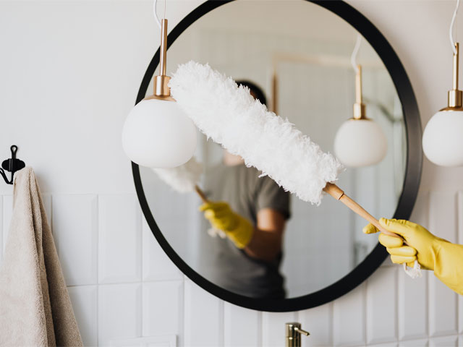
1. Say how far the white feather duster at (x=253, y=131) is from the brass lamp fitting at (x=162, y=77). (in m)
about 0.20 m
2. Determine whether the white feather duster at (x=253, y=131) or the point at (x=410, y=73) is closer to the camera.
the white feather duster at (x=253, y=131)
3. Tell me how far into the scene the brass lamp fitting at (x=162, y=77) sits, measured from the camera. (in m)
about 1.31 m
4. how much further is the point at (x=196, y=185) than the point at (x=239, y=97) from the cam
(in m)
about 0.30 m
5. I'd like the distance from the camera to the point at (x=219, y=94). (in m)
about 1.30 m
